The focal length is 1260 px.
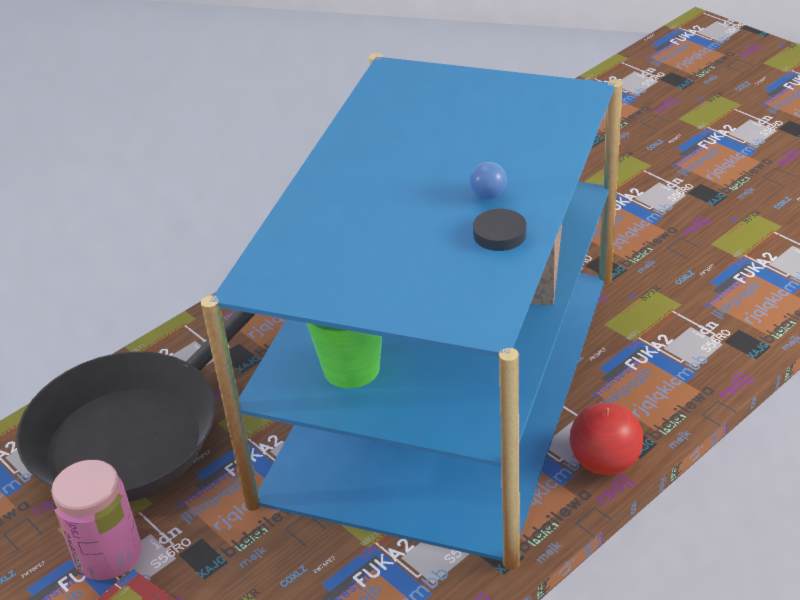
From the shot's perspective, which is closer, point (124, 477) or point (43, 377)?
point (124, 477)

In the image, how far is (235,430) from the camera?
4.486ft

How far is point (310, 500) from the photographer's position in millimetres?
1451

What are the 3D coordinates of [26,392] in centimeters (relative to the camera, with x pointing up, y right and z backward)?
(-20.7, -83.6, -281.8)

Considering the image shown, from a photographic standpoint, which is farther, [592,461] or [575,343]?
[575,343]

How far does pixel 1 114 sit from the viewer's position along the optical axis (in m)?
3.75

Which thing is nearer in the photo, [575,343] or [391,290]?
[391,290]

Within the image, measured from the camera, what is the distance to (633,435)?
141.9 cm

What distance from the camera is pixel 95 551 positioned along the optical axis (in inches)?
53.23

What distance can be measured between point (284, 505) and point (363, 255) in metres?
0.33

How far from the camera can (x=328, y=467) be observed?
4.883ft

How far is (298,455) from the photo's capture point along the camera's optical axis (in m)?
1.51

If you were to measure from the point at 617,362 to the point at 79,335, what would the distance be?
1701 mm

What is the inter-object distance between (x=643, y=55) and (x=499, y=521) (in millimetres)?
1069

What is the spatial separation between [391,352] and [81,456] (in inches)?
16.47

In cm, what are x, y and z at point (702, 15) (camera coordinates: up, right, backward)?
(51.4, 54.7, -227.6)

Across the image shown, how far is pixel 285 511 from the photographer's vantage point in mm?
1448

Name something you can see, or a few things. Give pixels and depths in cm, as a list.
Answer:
- pan (124,416): 158.0 cm
- cap (499,229): 129.7 cm
